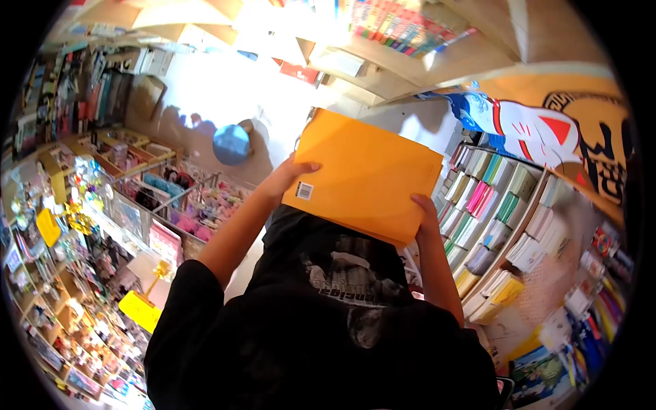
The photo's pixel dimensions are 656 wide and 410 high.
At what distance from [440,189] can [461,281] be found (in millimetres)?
822

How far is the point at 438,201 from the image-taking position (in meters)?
1.538

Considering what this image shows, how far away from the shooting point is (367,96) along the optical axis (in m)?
1.147

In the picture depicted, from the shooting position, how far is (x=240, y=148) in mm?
1230

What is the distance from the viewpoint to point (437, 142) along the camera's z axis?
1.314 m

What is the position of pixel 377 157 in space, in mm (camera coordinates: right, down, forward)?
(115, -100, 398)

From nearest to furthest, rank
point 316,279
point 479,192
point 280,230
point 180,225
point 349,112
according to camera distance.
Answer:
1. point 316,279
2. point 280,230
3. point 180,225
4. point 479,192
5. point 349,112

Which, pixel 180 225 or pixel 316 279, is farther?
pixel 180 225

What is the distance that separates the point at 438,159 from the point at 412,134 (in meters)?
1.070

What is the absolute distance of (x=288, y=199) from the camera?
16.91 inches

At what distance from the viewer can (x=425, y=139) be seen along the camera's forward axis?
130.2cm

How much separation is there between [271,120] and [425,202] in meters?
1.219

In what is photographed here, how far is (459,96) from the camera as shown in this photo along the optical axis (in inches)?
27.46

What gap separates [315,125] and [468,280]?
1.076m

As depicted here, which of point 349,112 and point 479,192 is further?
point 349,112

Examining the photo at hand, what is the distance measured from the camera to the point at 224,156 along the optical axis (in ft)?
4.229

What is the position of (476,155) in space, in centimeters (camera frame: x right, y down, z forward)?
(106.2, -34.9, 109.8)

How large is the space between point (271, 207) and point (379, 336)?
1.042 ft

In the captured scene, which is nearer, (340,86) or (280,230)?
(280,230)

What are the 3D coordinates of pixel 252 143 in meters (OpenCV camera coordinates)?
(-0.484, -0.461, 1.420)

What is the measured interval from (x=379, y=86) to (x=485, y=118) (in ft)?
1.615

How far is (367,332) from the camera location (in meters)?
0.206

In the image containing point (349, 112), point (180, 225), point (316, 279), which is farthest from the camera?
point (349, 112)
